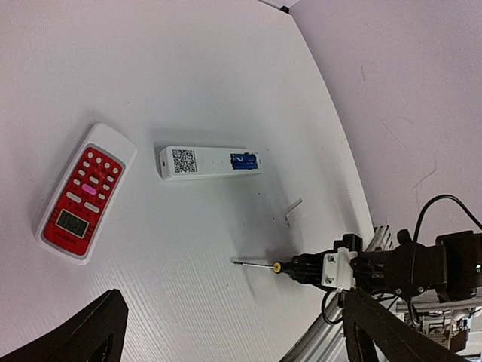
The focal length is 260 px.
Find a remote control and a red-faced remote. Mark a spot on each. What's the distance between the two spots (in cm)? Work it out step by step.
Remote control: pixel (209, 161), depth ~ 30.2 cm
Red-faced remote: pixel (86, 191), depth ~ 20.4 cm
Difference across the image ~ 10.8 cm
Depth difference = 30.2 - 20.4 = 9.8 cm
Distance = sqrt(difference across the image**2 + depth difference**2) = sqrt(10.8**2 + 9.8**2) = 14.6 cm
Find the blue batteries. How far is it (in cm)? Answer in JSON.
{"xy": [244, 160], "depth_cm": 34.1}
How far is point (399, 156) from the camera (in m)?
0.603
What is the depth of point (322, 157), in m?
0.532
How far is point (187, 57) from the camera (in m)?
0.346
